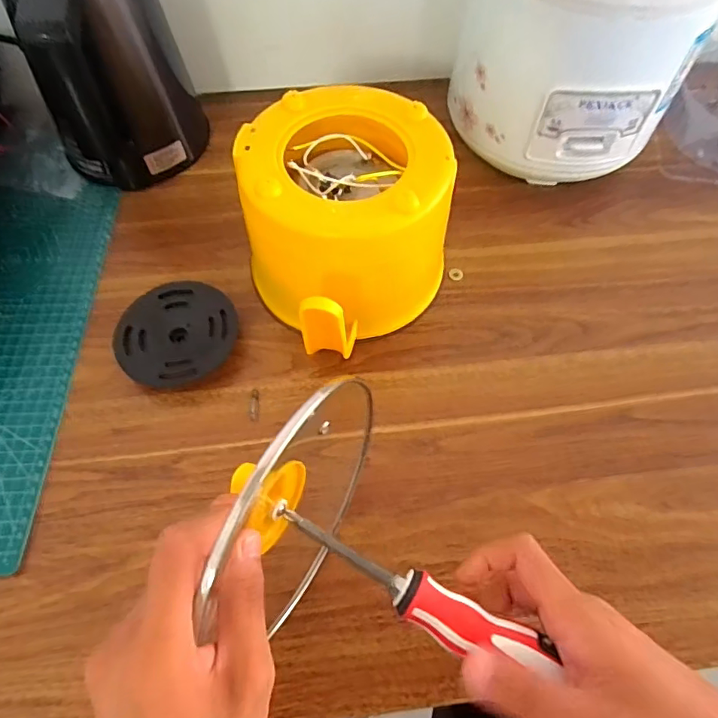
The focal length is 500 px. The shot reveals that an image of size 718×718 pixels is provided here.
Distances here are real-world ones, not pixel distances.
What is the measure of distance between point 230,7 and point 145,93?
13.9 cm

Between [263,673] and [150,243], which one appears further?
[150,243]

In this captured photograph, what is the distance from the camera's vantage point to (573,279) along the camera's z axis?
0.45 m

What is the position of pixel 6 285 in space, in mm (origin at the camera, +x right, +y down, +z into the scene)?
(-310, -64, 440)

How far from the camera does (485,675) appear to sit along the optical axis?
0.21 meters

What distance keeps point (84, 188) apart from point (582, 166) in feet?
1.58

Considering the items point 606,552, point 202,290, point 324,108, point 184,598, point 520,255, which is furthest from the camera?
point 520,255

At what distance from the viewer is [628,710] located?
0.672 feet

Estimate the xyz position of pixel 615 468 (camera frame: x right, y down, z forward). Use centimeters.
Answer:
(18.6, 8.0, 36.4)

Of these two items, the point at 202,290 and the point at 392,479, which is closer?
the point at 392,479

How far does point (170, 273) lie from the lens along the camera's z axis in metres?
0.45

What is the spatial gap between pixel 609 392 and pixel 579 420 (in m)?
0.04

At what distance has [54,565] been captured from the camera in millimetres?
332

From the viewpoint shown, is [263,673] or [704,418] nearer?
[263,673]

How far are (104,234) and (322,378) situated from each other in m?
0.26

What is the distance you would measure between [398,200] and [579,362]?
0.675 ft

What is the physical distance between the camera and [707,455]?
1.210ft

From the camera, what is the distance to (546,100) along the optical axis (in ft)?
1.37

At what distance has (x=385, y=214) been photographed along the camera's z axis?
12.88 inches

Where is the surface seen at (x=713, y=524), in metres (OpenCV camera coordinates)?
(0.244, 0.114, 0.345)

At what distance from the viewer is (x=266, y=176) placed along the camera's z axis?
0.34 m

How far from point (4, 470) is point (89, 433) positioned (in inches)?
2.36

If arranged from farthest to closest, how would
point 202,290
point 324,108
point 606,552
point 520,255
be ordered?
point 520,255, point 202,290, point 324,108, point 606,552
